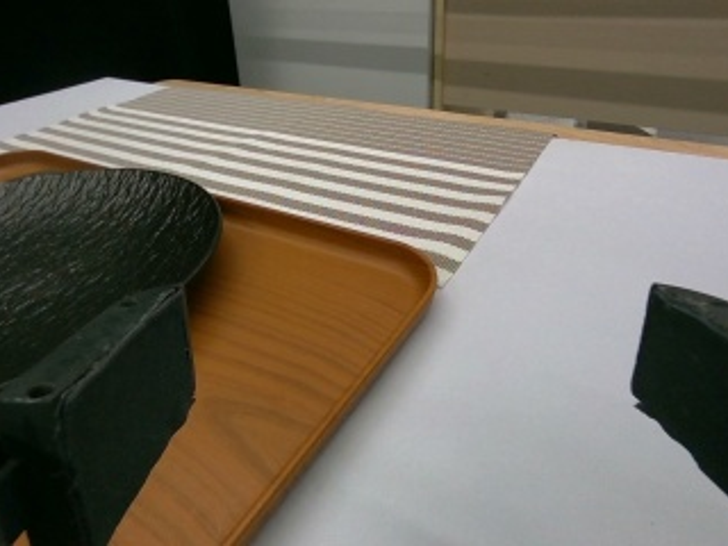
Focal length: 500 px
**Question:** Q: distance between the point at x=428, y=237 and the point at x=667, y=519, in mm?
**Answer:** 172 mm

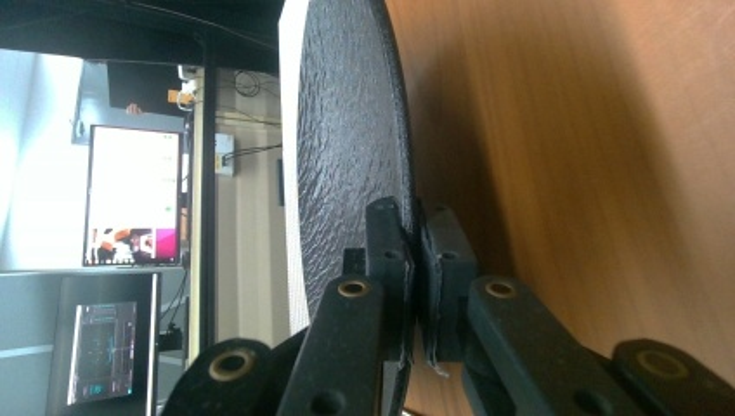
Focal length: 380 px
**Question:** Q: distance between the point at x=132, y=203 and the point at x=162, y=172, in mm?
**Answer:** 184 mm

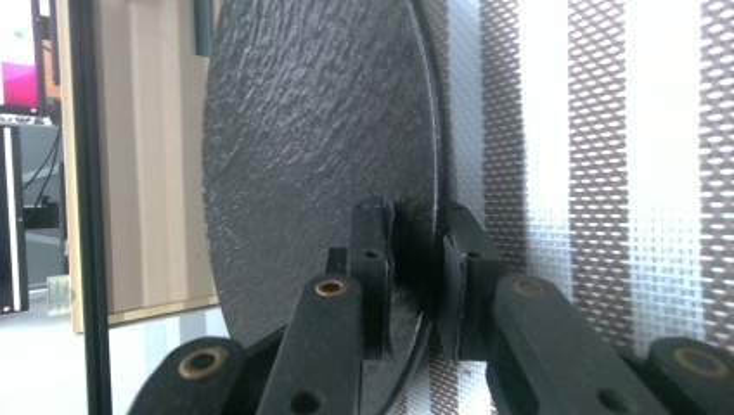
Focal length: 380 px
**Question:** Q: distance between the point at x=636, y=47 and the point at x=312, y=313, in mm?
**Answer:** 78 mm

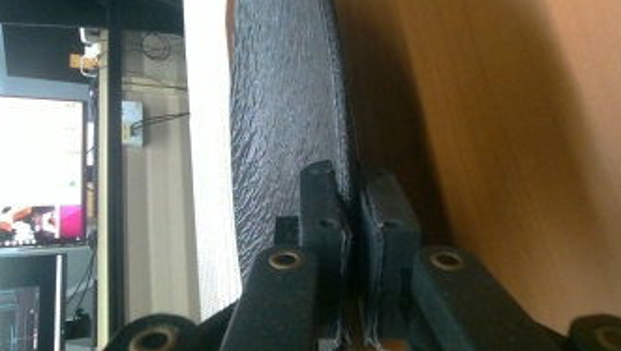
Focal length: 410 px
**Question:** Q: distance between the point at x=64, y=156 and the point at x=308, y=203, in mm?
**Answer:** 1882 mm

